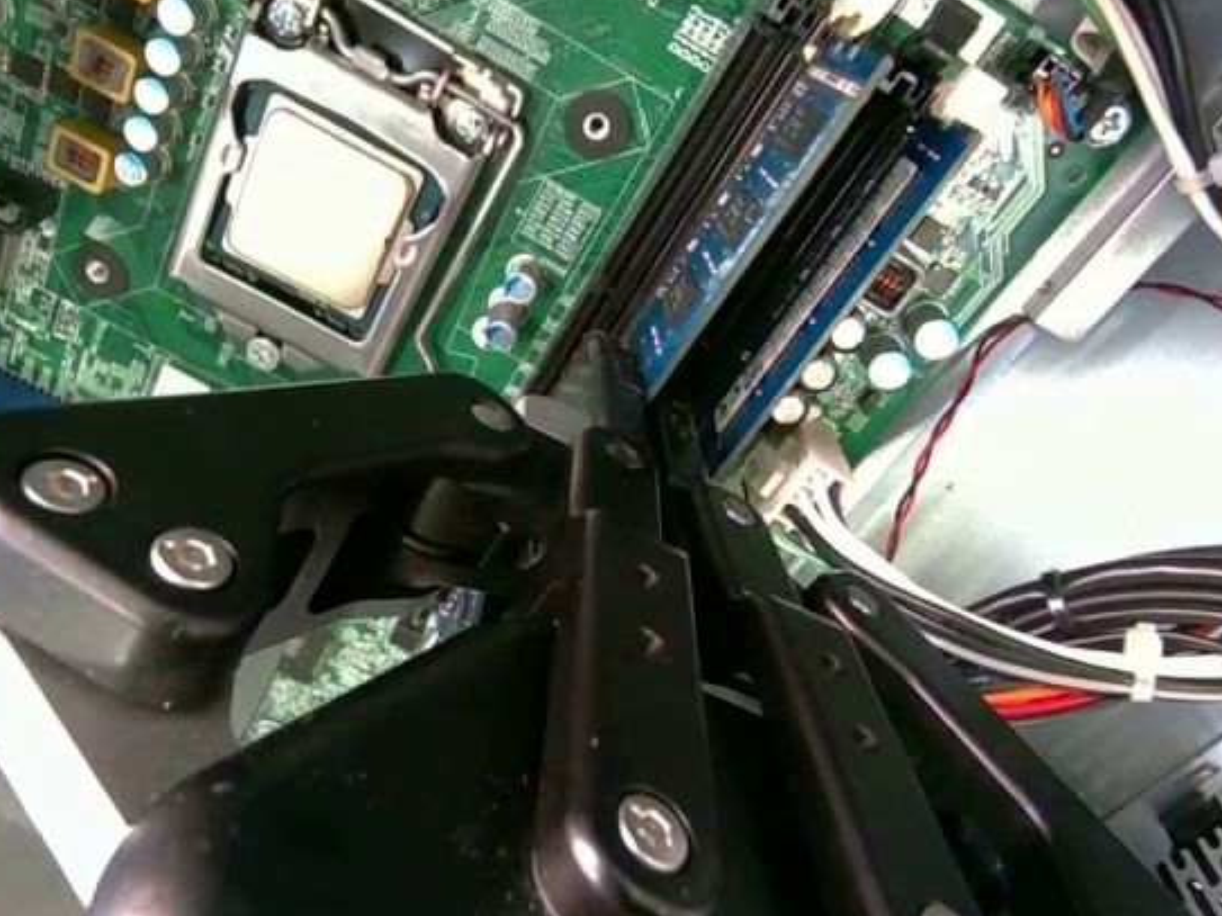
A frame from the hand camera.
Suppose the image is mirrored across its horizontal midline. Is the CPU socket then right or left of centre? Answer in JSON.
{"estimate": "left"}
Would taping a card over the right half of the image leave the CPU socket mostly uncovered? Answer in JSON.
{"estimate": "yes"}
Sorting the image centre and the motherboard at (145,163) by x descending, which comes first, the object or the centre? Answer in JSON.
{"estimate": "the centre"}
